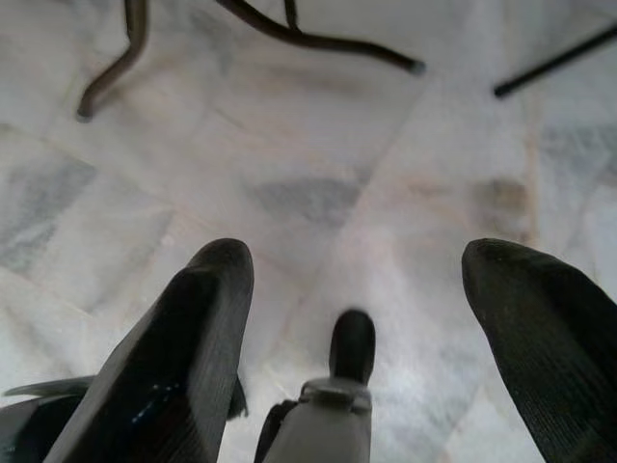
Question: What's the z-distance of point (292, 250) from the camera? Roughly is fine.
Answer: Roughly 67 centimeters

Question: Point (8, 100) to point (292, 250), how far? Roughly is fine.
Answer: Roughly 72 centimeters

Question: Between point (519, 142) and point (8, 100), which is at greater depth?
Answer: Point (8, 100)

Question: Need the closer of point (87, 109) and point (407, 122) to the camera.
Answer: Point (407, 122)

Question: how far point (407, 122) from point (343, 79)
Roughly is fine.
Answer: Roughly 14 centimeters

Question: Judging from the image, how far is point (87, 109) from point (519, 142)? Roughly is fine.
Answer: Roughly 81 centimeters

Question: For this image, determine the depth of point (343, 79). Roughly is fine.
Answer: Roughly 70 centimeters

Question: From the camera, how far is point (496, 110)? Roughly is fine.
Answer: Roughly 65 centimeters

